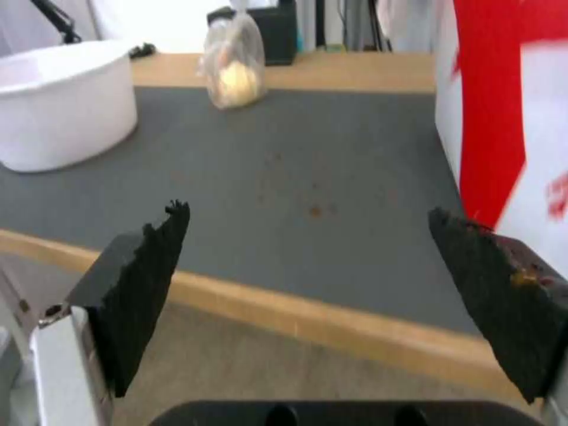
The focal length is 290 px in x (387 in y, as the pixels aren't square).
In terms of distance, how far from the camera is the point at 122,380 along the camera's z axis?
80mm

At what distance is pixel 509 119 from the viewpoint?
0.625 ft

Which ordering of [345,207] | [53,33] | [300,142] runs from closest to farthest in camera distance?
[345,207], [300,142], [53,33]

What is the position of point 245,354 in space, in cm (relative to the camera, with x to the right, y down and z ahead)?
(-14.1, 38.9, 103.1)

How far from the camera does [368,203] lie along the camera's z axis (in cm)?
33.7

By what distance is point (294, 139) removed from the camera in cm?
44.8

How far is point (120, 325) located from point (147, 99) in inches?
23.95

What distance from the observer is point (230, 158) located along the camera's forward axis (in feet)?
1.385

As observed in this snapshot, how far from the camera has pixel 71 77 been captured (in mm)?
366

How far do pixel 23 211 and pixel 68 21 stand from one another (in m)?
0.650

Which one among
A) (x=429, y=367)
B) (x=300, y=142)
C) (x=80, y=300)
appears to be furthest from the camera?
(x=300, y=142)

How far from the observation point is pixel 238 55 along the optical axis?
52.6cm

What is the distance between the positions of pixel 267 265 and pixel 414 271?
139 mm

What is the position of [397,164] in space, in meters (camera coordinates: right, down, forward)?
(0.150, -0.046, 0.385)

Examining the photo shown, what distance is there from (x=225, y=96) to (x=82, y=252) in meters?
0.299

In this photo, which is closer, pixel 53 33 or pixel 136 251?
pixel 136 251

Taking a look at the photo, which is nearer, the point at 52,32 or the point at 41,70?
the point at 41,70

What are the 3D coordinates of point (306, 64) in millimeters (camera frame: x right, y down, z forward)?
(54, -272, 716)

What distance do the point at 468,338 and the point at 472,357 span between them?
1.2 cm

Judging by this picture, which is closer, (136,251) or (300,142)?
(136,251)

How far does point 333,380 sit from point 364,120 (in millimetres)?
719

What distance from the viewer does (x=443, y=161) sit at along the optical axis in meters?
0.379

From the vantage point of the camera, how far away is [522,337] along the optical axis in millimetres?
81
